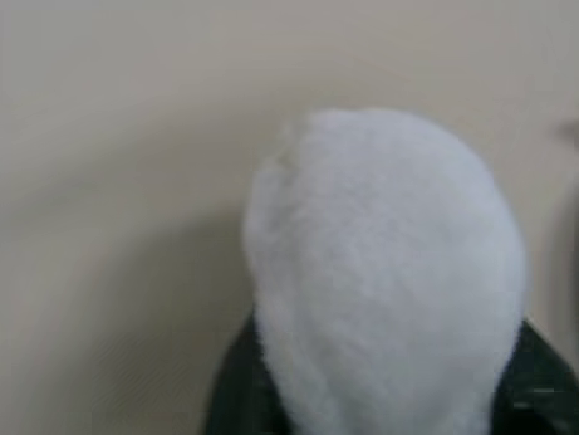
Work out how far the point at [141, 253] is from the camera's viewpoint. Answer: 10.9 cm
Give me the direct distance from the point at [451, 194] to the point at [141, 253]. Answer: 7.1 cm
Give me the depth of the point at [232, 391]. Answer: 6.0 cm
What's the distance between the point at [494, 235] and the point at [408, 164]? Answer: 1.4 cm
